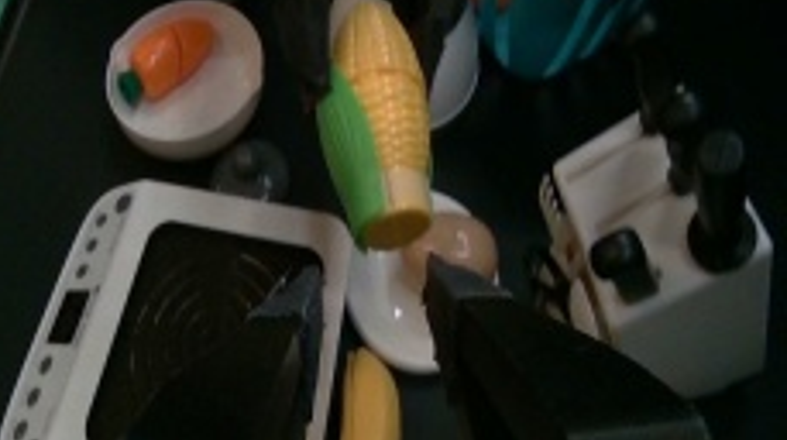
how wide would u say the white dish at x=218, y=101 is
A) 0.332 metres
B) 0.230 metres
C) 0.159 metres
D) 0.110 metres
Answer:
D) 0.110 metres
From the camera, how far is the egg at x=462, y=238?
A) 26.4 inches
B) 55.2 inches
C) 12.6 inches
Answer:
C) 12.6 inches
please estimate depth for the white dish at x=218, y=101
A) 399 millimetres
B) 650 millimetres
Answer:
A) 399 millimetres
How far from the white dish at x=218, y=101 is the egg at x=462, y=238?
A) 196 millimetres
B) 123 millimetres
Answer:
A) 196 millimetres
